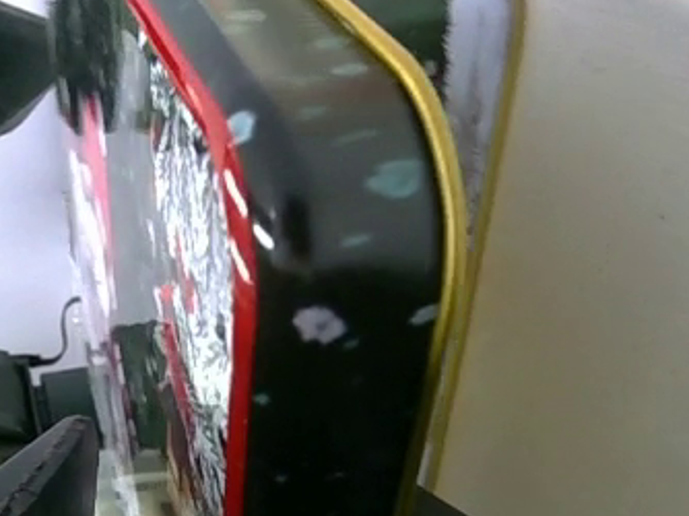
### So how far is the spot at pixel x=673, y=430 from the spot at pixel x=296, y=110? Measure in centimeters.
Best guess: 8.5 cm.

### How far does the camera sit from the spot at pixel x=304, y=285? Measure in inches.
About 2.5 in.

